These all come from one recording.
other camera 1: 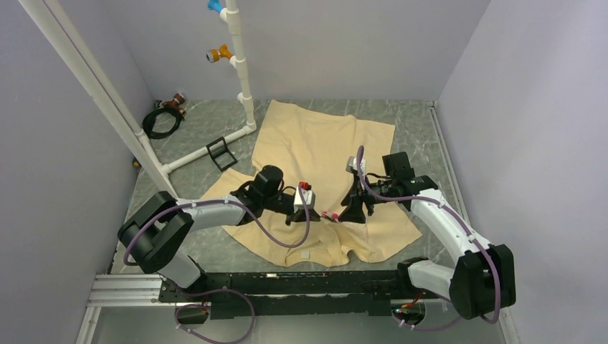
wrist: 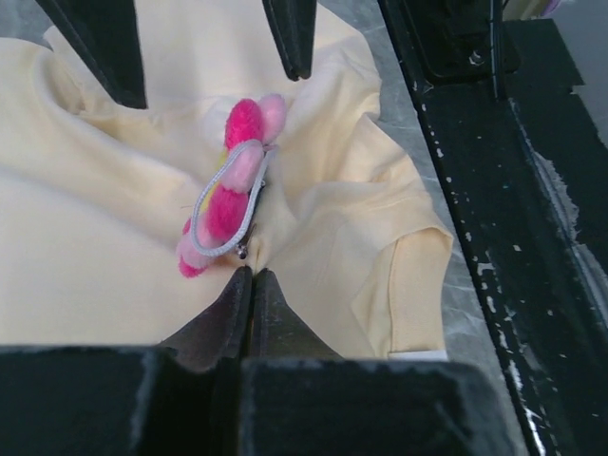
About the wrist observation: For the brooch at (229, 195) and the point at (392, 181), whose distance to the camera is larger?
Looks like the point at (392, 181).
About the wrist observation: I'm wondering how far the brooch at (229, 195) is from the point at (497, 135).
I'd say 9.2 inches.
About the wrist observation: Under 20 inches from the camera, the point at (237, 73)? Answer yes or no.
yes
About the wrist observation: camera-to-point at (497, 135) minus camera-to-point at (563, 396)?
2.4 inches more distance.
